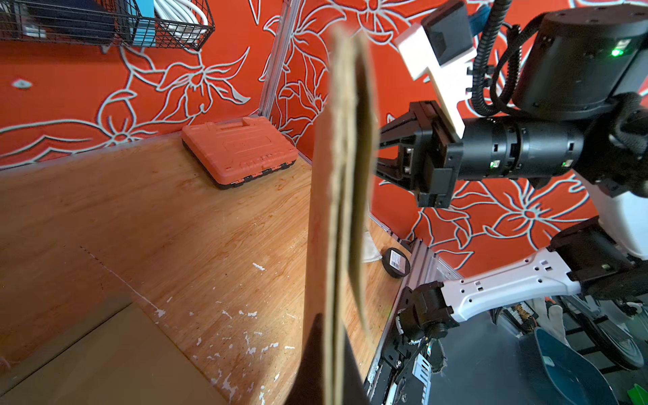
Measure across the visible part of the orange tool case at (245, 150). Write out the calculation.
Physical size ≈ 27.2 cm
Endpoints: (197, 158), (291, 143)
Size in the image = √((291 − 197)² + (158 − 143)²) = 95 px
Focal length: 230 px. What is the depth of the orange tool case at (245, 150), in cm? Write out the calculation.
Distance from the camera = focal length × physical size / size in the image = 230 × 27.2 / 95 = 65.9 cm
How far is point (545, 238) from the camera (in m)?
0.604
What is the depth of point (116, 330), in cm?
33.3
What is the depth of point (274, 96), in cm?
86.2
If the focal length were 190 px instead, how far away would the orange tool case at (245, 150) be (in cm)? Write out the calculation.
Distance from the camera = focal length × physical size / size in the image = 190 × 27.2 / 95 = 54.4 cm
